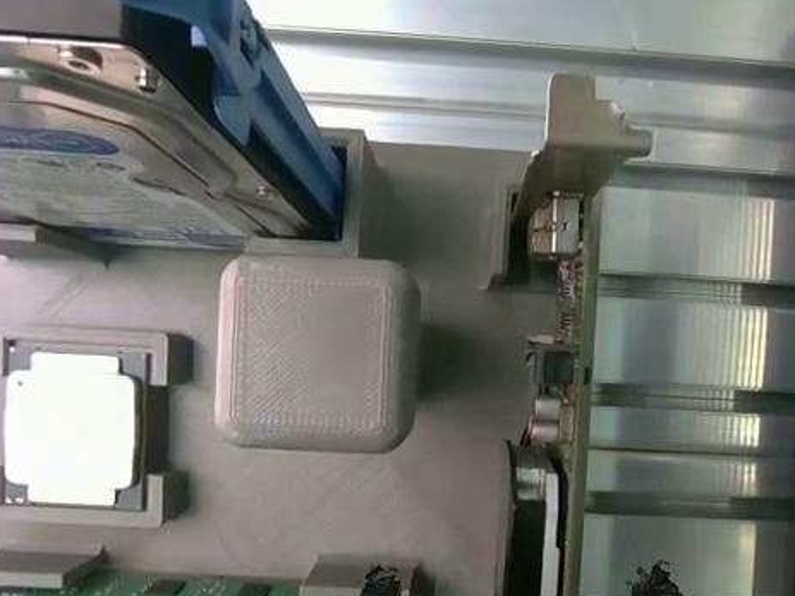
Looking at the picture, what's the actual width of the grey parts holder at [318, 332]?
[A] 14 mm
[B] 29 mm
B
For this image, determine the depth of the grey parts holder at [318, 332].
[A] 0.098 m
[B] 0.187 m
A
